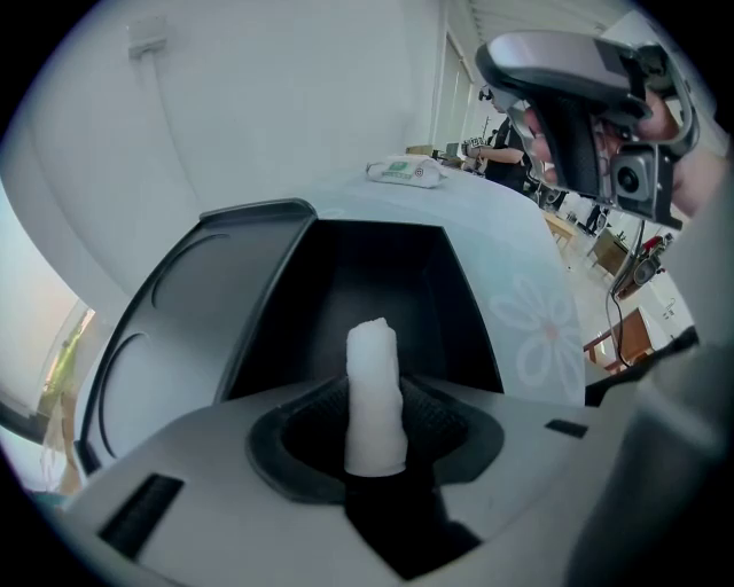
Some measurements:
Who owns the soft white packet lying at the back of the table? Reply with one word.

Unknown

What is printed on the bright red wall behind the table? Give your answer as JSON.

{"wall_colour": "white", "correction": "The wall behind the table is white, not bright red, and I see no print on it."}

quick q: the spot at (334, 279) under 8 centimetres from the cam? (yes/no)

No

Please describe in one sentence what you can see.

My gripper is in front of an open dark container on a pale, flower-patterned table, with a white roll-shaped object between its jaws, a hand holding another gripper-like device at the upper right and a person in the background.

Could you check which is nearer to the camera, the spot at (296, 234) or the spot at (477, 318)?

The spot at (477, 318)

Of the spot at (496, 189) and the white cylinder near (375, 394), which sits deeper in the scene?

The spot at (496, 189)

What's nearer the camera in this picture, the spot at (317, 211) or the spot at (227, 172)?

The spot at (317, 211)

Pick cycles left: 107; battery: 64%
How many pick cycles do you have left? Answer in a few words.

107 pick cycles left

